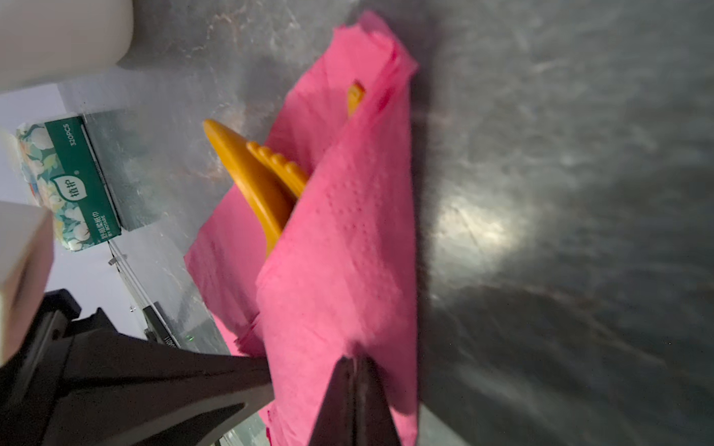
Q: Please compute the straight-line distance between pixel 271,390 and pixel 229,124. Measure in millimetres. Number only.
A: 110
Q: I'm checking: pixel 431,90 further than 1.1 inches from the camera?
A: yep
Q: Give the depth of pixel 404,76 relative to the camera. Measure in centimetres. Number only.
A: 5.8
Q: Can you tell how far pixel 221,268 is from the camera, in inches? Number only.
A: 6.7
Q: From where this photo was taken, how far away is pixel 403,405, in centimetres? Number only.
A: 9.7
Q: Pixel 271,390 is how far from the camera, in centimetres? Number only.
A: 16.1
